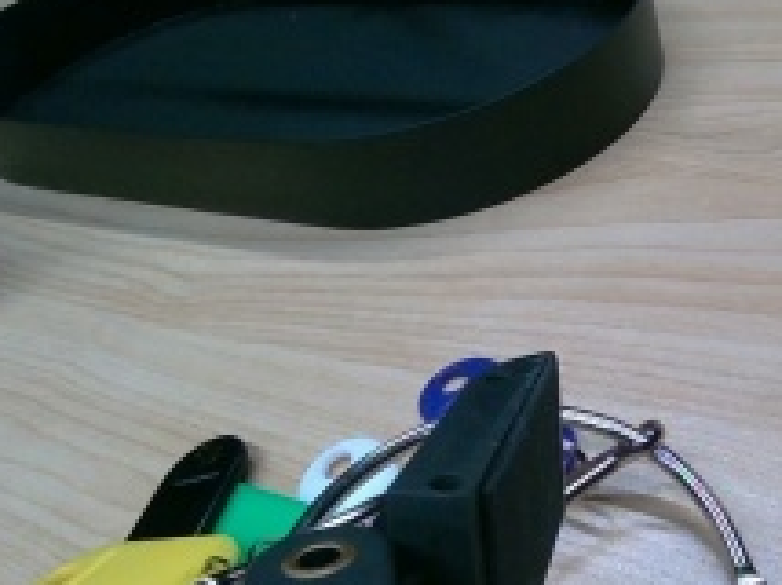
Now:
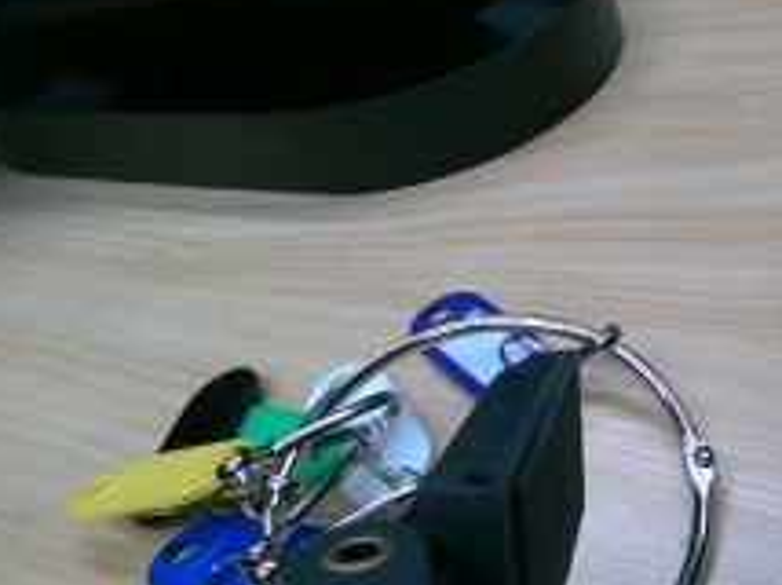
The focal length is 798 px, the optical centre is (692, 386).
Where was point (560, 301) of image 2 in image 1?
[591, 375]
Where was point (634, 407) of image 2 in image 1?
[673, 516]
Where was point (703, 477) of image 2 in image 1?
out of view
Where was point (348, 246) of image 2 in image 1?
[356, 291]
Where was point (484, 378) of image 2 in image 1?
hidden
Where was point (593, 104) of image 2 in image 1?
[629, 137]
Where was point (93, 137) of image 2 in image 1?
[84, 151]
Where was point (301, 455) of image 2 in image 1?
hidden
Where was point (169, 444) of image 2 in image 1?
[142, 529]
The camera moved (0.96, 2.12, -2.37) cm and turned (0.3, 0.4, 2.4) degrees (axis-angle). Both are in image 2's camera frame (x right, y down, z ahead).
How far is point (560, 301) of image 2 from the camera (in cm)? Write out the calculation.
Same point in image 1: (591, 375)
Lens distortion: small
With the camera's turn undone = (591, 375) rotated by (-0.3, -0.4, -2.4) degrees = (585, 384)
Parallax in y = 384 − 301 = 83 px
Pixels from centre = 384 − 386 = -2 px
Depth = (focal length × move down − pixels from centre × move ahead) ÷ parallax = (798 × 2.12 − (-2) × (-2.37)) ÷ 83 = (1691.76 − 4.74) ÷ 83 = 1687.02 ÷ 83 = 20.3 cm
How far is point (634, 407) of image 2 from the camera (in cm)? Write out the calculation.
Same point in image 1: (673, 516)
Lens distortion: small
With the camera's turn undone = (673, 516) rotated by (-0.3, -0.4, -2.4) degrees = (673, 521)
Parallax in y = 521 − 407 = 114 px
Pixels from centre = 521 − 386 = 135 px
Depth = (focal length × move down − pixels from centre × move ahead) ÷ parallax = (798 × 2.12 − 135 × (-2.37)) ÷ 114 = (1691.76 − (-319.95)) ÷ 114 = 2011.71 ÷ 114 = 17.6 cm
